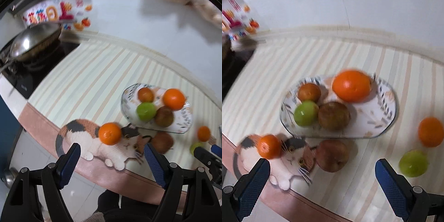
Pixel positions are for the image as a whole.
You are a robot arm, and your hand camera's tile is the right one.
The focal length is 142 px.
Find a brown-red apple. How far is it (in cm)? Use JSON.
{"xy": [332, 155], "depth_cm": 24.8}
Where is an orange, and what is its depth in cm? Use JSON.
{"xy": [269, 146], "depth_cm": 31.0}
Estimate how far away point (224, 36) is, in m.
0.461
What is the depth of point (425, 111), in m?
0.277
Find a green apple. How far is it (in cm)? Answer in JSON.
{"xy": [413, 163], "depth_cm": 21.2}
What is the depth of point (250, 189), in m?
0.076
